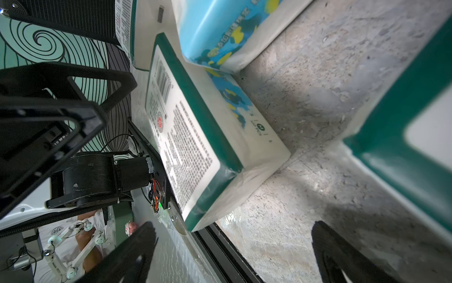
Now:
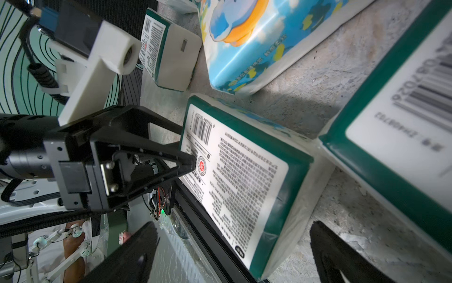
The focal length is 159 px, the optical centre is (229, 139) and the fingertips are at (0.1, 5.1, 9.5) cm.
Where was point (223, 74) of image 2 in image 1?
[198, 40]
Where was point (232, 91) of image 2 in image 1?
[214, 65]
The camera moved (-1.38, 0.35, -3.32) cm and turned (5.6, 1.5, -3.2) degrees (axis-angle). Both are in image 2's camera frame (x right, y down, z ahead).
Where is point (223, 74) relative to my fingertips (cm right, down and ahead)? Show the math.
Match in image 1: (198, 40)
Lens distortion: small
Corrected for the turn = (198, 40) rotated by (-5.6, -1.5, 3.2) degrees = (200, 58)
Parallax in x = 200 - 223 = -23 px
Pixels from centre = 200 - 229 = -29 px
Depth = (focal length * move right - pixels from centre * move ahead) / parallax = (159 * (-1.38) - (-29) * (-3.32)) / (-23) = (-219.42 - 96.28) / (-23) = -315.7 / (-23) = 13.7 cm
Right of the camera ~ -0.6 cm
Down from the camera ~ -5.2 cm
From the fingertips = (right, down, depth) - fingertips = (-0.6, -5.2, 13.7) - (0.1, 5.1, 9.5) = (-0.7, -10.3, 4.2) cm
Between the fingers? no
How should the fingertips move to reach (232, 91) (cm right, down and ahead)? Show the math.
Match in image 1: (214, 65)
Lens distortion: small
Corrected for the turn = (214, 65) rotated by (-5.6, -1.5, 3.2) degrees = (214, 82)
Parallax in x = 214 - 232 = -18 px
Pixels from centre = 214 - 229 = -15 px
Depth = (focal length * move right - pixels from centre * move ahead) / parallax = (159 * (-1.38) - (-15) * (-3.32)) / (-18) = (-219.42 - 49.8) / (-18) = -269.22 / (-18) = 15.0 cm
Right of the camera ~ 0.2 cm
Down from the camera ~ -4.2 cm
From the fingertips = (right, down, depth) - fingertips = (0.2, -4.2, 15.0) - (0.1, 5.1, 9.5) = (0.1, -9.3, 5.5) cm
Between the fingers? no
